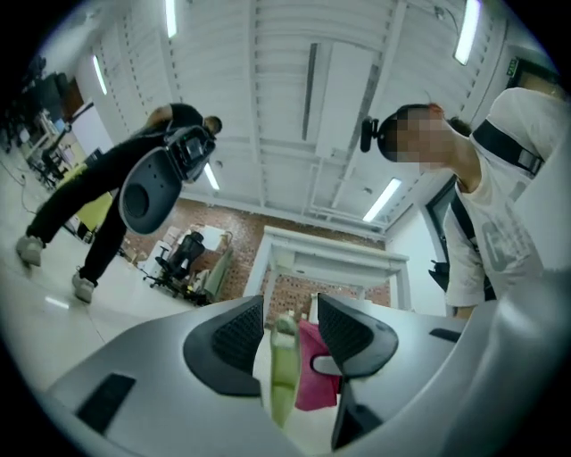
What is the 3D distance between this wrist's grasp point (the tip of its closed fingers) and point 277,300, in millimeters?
2696

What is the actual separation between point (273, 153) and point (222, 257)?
2.31 meters

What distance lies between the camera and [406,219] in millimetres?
2584

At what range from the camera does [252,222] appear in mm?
3386

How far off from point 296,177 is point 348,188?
46.70 inches

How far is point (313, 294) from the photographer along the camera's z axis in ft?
8.21

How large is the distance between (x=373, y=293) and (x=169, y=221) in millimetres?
5692

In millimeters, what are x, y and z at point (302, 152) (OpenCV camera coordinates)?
(236, -1446, 2367)

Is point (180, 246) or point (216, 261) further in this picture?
point (216, 261)

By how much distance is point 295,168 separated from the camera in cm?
272.1

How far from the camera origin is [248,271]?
2.69 metres

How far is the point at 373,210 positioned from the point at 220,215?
3.75m

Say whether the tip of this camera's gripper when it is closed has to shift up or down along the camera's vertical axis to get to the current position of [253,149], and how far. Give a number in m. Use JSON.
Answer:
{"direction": "up", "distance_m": 1.556}

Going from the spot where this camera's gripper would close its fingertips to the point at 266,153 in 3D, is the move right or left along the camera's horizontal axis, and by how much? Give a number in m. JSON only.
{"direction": "left", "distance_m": 0.512}

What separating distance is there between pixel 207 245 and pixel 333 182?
2967 mm

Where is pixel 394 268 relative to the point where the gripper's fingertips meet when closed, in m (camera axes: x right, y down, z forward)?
(0.540, 0.160, 0.479)

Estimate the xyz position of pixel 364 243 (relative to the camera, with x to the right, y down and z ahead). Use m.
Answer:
(1.924, 0.402, 3.241)

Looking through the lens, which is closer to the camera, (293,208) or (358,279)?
(358,279)

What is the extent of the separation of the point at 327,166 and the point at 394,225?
230.9cm

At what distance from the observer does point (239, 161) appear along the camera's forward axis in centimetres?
281.4

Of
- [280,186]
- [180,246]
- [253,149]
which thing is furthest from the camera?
[280,186]

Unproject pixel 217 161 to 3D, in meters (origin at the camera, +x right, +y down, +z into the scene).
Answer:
(-1.549, -1.414, 2.475)

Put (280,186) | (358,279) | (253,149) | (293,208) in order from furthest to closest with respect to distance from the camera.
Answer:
(293,208), (280,186), (253,149), (358,279)

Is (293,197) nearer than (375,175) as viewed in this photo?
No

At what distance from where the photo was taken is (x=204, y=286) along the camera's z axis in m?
1.90

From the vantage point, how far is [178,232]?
2.93 meters

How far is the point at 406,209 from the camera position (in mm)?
2537
